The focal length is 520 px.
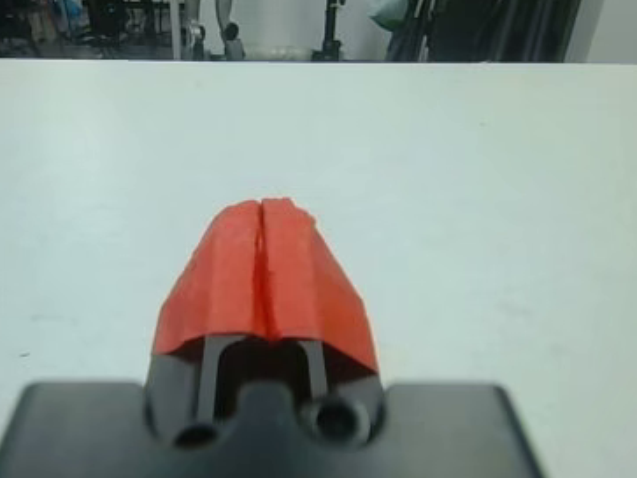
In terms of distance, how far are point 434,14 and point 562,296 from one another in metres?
2.035

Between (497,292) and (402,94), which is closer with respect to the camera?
(497,292)

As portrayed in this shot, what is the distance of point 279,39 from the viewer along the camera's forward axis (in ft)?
8.405

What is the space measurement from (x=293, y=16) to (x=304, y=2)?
76 mm

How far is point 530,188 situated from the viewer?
36.1cm

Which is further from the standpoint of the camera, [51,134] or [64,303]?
[51,134]

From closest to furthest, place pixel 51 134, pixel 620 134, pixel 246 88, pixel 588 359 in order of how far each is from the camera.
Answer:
pixel 588 359 → pixel 51 134 → pixel 620 134 → pixel 246 88

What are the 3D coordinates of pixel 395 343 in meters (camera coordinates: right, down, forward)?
(0.030, 0.041, 0.210)

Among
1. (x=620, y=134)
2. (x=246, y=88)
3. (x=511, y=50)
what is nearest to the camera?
(x=620, y=134)

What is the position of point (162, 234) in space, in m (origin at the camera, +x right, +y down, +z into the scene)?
(-0.083, -0.002, 0.273)

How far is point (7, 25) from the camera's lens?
7.029ft

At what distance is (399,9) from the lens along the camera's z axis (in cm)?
236.2

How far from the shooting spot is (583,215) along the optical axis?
328 millimetres

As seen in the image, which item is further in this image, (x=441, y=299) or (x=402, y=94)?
(x=402, y=94)

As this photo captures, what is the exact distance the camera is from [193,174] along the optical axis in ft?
1.133

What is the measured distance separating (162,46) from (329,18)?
3.308ft

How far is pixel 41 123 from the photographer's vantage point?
41.8cm

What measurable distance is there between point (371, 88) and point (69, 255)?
411 mm

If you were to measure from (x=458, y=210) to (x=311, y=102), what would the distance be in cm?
24.2

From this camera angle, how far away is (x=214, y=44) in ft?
8.137

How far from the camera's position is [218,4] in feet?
7.381

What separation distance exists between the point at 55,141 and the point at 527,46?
6.951 ft

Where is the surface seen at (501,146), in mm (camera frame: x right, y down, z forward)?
(141, -72, 434)
